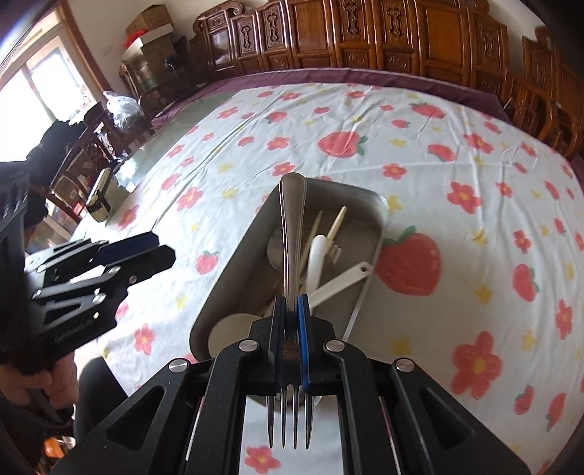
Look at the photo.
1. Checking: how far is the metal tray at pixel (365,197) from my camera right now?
about 21.0 cm
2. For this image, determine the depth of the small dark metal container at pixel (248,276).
about 23.3 cm
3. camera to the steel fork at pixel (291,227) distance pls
about 14.0 cm
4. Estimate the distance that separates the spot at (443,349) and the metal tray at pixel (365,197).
about 16.9 cm
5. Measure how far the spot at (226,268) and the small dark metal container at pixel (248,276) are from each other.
about 4.0 cm
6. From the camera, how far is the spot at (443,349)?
about 15.9 cm
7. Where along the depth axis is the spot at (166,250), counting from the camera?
about 14.1 cm
